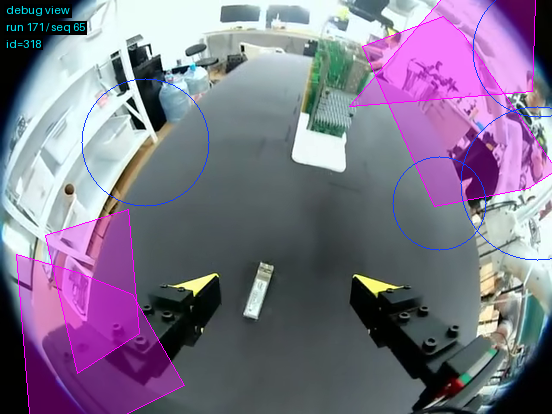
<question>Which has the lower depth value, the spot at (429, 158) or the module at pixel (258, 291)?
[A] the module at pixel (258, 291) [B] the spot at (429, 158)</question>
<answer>[A] the module at pixel (258, 291)</answer>
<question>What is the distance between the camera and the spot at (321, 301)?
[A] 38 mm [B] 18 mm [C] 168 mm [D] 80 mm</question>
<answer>[C] 168 mm</answer>
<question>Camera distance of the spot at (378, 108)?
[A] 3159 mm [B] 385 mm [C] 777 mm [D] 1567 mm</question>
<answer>[B] 385 mm</answer>
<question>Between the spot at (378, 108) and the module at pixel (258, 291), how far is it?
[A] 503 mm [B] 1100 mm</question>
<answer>[A] 503 mm</answer>
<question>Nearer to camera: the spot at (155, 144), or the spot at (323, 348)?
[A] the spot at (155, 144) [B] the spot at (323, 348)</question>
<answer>[B] the spot at (323, 348)</answer>
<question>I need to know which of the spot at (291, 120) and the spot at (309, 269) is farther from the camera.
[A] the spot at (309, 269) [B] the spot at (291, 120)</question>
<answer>[B] the spot at (291, 120)</answer>
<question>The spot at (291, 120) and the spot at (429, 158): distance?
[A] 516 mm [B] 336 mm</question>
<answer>[B] 336 mm</answer>
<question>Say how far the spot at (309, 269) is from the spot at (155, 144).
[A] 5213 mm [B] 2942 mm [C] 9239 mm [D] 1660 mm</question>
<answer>[D] 1660 mm</answer>
